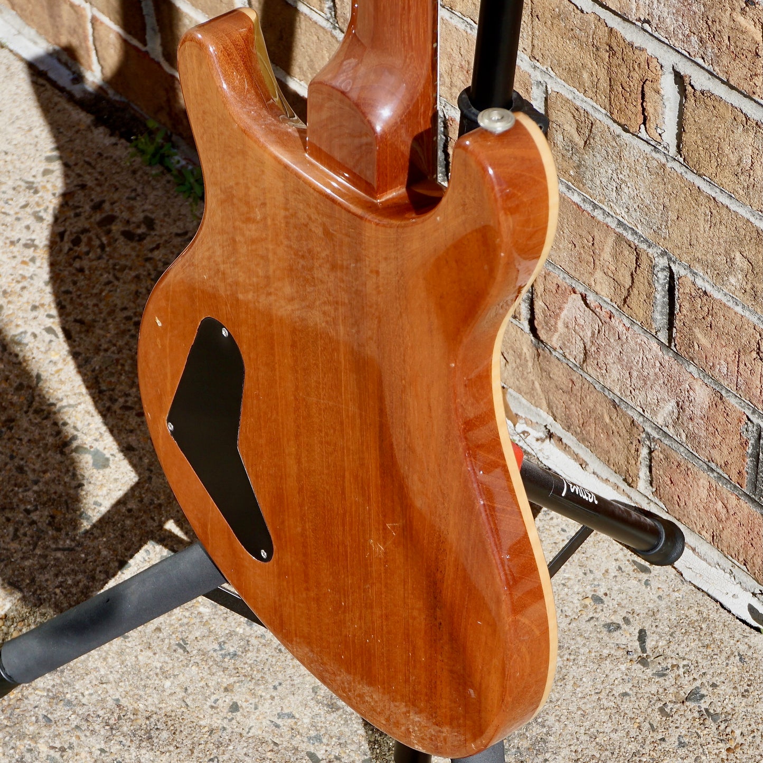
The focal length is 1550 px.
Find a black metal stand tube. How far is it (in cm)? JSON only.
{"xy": [605, 515], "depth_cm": 98.2}
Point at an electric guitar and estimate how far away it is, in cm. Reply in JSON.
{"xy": [358, 374], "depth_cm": 77.5}
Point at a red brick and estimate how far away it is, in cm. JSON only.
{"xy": [643, 375], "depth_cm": 107.0}
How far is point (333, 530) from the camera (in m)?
0.821
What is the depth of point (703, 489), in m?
1.089
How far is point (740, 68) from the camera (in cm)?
87.3
